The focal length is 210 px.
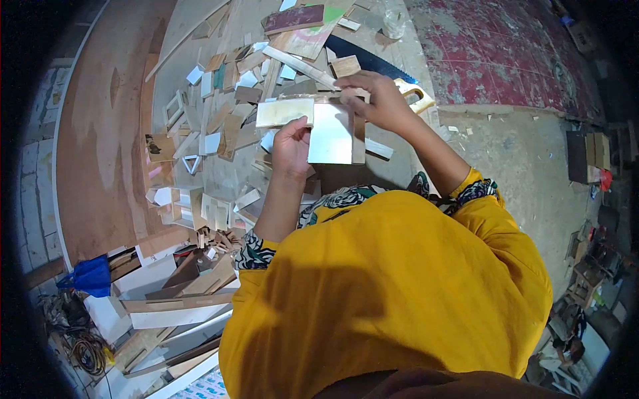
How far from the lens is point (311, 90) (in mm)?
487

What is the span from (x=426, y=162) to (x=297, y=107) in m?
0.239

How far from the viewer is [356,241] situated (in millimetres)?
240

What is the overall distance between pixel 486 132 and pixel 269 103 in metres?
1.381

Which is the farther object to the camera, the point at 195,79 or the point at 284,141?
the point at 195,79

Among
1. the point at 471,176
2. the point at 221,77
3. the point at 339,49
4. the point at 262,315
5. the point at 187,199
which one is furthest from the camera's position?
the point at 187,199

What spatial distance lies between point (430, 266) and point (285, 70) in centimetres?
59.9

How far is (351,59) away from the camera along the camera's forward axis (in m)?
0.449

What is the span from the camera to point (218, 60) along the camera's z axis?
0.496 meters

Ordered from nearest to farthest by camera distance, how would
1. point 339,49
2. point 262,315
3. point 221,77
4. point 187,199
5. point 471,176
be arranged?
point 262,315 → point 471,176 → point 339,49 → point 221,77 → point 187,199

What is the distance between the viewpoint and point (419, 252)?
19.8cm

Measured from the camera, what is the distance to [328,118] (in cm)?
34.3

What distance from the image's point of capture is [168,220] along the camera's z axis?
2.315ft

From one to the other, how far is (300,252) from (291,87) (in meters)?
0.474

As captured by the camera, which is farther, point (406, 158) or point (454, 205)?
point (406, 158)

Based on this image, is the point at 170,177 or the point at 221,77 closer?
the point at 221,77

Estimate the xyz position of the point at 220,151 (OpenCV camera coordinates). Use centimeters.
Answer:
(-34.7, -17.4, 56.6)

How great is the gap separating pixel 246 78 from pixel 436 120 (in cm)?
58.0

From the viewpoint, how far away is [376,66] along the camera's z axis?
455 mm

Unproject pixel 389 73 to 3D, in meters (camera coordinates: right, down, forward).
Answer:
(0.158, -0.362, 0.453)

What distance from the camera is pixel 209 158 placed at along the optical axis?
0.601 meters

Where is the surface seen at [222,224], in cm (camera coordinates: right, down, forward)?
(-36.0, 6.0, 61.4)

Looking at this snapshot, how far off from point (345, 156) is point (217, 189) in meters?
0.498
